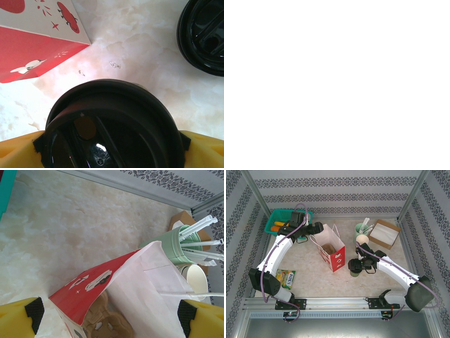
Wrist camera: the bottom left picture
how far left right up down to get on the brown cardboard tray at (104, 324)
Left by 1 cm, down by 25 cm.
how far do I still have to push forward to be even with the brown cardboard tray at (104, 324)
17 cm.
